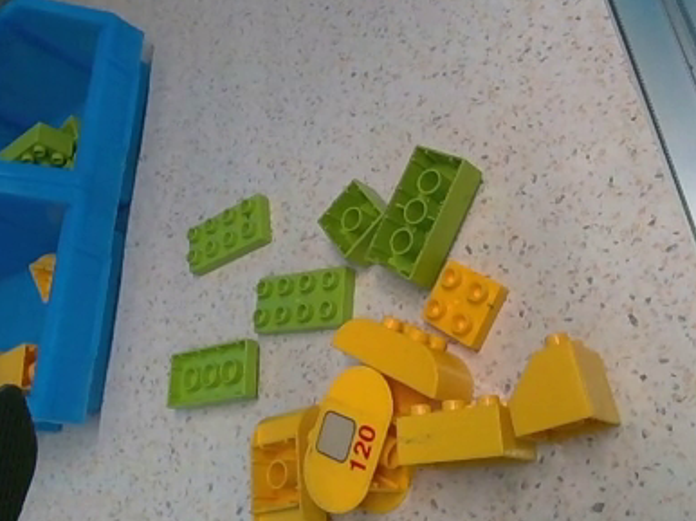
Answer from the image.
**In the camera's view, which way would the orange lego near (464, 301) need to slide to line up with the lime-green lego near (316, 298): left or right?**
left

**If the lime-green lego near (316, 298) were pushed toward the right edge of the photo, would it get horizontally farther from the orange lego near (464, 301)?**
no

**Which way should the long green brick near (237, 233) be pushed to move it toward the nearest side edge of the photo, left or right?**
left

